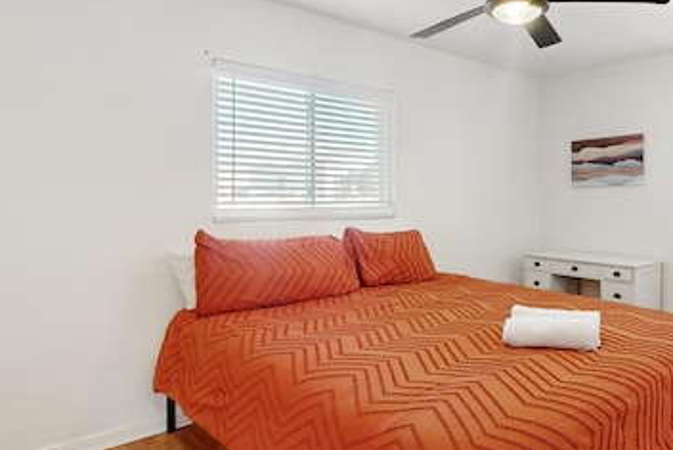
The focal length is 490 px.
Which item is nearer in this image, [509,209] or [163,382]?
[163,382]

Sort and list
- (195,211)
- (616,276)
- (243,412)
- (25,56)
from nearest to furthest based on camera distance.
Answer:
1. (243,412)
2. (25,56)
3. (195,211)
4. (616,276)

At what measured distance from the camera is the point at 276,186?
311cm

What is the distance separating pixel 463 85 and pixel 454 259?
1.49m

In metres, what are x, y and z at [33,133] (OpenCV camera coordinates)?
(-1.38, -0.43, 2.33)

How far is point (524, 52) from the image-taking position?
390 cm

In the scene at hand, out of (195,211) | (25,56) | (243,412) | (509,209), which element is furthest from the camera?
(509,209)

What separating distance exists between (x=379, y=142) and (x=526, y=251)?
204cm

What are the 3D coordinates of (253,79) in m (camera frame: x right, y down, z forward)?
(-0.50, -0.90, 2.99)

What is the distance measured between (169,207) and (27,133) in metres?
0.73

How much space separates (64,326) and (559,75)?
4.45 meters

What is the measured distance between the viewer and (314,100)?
326 cm

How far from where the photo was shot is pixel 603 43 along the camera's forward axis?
11.7 feet

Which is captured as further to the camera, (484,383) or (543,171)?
(543,171)

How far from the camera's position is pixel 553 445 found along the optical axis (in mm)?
1230

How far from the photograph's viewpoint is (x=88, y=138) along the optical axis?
8.10ft

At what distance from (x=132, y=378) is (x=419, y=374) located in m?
1.74

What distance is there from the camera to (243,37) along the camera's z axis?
9.56 feet

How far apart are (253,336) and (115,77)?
1.50 m

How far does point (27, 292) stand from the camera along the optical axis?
7.73ft

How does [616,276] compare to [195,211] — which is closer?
[195,211]

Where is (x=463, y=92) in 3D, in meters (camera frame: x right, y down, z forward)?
(1.10, -1.14, 4.11)

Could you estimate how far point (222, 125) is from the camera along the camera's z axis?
2889 mm
